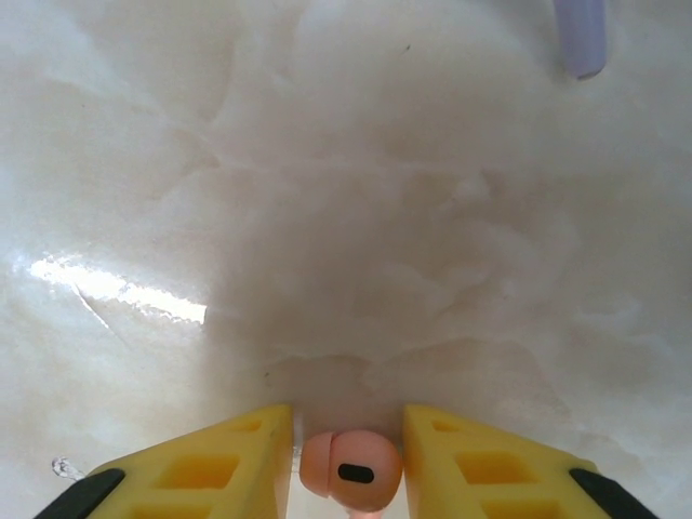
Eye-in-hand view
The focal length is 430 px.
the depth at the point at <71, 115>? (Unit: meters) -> Roughly 0.071 m.
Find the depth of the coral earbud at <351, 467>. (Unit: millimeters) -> It's about 84 mm away.
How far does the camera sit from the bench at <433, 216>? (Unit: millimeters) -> It's 77 mm away.
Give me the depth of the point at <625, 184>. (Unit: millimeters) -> It's about 76 mm away.
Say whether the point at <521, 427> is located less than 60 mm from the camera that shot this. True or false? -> False
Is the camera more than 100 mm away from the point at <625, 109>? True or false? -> False
